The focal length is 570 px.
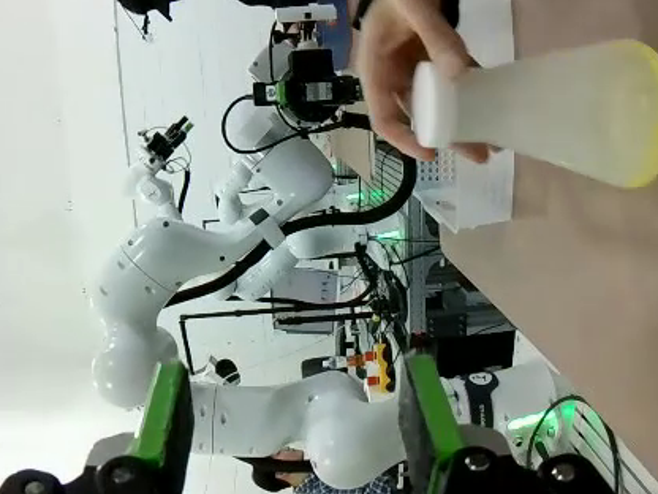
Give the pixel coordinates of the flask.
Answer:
(554, 114)

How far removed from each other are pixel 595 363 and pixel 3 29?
4.757m

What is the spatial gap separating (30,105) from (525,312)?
4443 millimetres

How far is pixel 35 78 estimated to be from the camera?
13.154 feet

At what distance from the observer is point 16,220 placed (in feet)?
14.004

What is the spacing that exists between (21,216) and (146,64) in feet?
5.350

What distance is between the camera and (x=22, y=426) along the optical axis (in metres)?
3.890

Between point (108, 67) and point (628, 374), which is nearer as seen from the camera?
point (628, 374)

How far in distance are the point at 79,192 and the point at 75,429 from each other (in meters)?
1.888

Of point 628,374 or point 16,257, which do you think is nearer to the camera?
point 628,374

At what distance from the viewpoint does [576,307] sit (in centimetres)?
53.4

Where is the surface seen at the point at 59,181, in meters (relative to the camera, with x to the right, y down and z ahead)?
(-2.163, -0.527, 4.260)

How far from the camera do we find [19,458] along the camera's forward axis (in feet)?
11.683

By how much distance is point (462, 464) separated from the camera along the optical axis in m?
0.102

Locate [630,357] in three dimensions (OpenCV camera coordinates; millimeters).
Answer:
(257, 93, 438)

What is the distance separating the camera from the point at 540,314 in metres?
0.618

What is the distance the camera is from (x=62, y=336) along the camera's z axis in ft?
15.122

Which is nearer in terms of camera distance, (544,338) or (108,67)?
(544,338)
